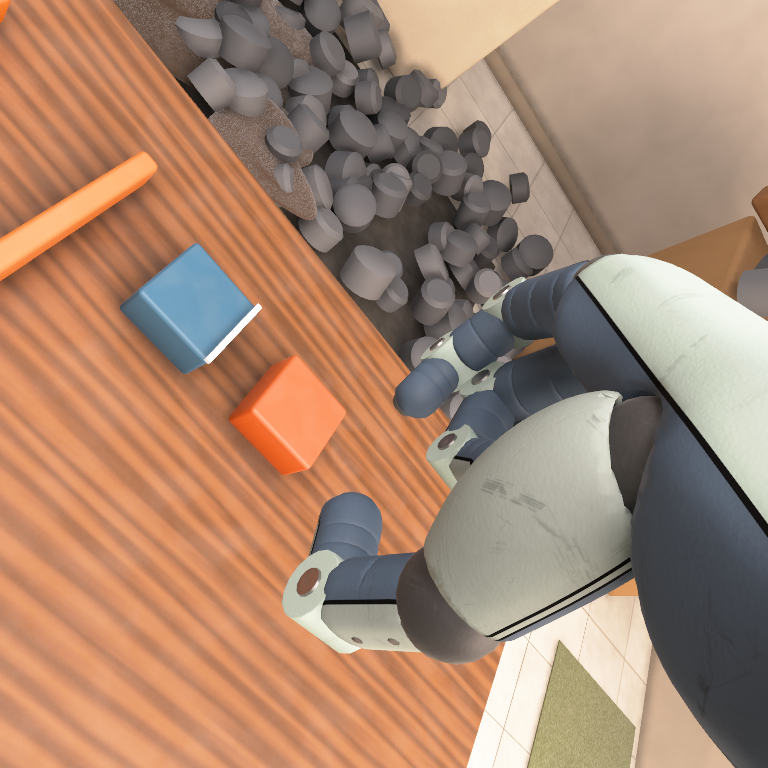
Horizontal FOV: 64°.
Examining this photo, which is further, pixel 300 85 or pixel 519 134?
pixel 519 134

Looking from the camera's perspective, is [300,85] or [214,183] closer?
[214,183]

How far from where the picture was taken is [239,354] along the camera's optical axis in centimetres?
66.7

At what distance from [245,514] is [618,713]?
7.614ft

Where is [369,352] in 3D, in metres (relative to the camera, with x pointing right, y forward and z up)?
(-0.019, 0.808, 0.041)

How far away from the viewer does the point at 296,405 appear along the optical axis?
0.641 m

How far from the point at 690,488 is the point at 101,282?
0.605 m

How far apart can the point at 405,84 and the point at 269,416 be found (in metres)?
1.907

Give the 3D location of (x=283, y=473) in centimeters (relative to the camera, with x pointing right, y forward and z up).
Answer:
(-10.8, 65.9, -9.6)

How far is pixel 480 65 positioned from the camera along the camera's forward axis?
290.6 centimetres

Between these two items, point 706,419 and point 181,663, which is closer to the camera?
point 706,419

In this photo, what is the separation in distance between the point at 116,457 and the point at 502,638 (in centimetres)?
52.8

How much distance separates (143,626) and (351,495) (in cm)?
48.5

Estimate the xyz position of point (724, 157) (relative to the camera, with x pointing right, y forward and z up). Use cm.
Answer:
(156.5, 283.2, 104.1)

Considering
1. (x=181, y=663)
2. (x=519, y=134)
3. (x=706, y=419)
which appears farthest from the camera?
(x=519, y=134)

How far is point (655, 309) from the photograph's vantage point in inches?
3.56

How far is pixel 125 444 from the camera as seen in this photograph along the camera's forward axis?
0.558m

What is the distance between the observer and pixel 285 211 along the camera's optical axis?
179.8 centimetres

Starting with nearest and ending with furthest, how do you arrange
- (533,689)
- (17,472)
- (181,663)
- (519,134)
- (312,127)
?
(17,472)
(181,663)
(312,127)
(533,689)
(519,134)

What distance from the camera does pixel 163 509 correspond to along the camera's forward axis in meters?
0.568

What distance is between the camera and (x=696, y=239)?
7.780ft

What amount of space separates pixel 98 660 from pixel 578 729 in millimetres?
2141

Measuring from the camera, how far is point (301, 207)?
5.440 feet
